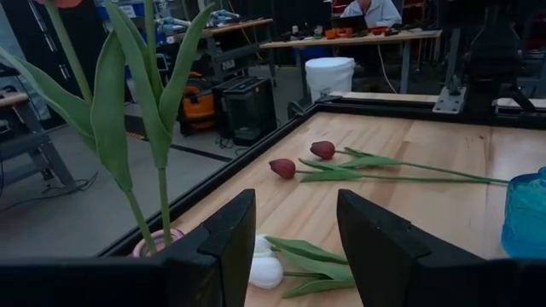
**Were the thin green stem at <162, 173> moved across to the gripper's other side, would it appear right of the gripper in the image?**
yes

**If the gripper always grabs whichever remaining object is closest to the camera, would it grab the leaf at <299, 246> later than the pink vase at <158, 237>?**
yes

**Towing the leaf at <299, 246> and the thin green stem at <162, 173> away from the lens together, is the leaf at <299, 246> the trailing one?**
no

**Sweeping a ruler's edge bottom-to-top across the picture, which object does it meet first, the thin green stem at <162, 173> or the pink vase at <158, 237>?**
the pink vase

**If this photo were printed and then turned round through a full circle, which side would the pink vase at <158, 237> be on, right or left?**
left

**If the photo were rotated 180 degrees, which side of the pink vase at <158, 237> would the leaf at <299, 246> be on, right or left?**
left

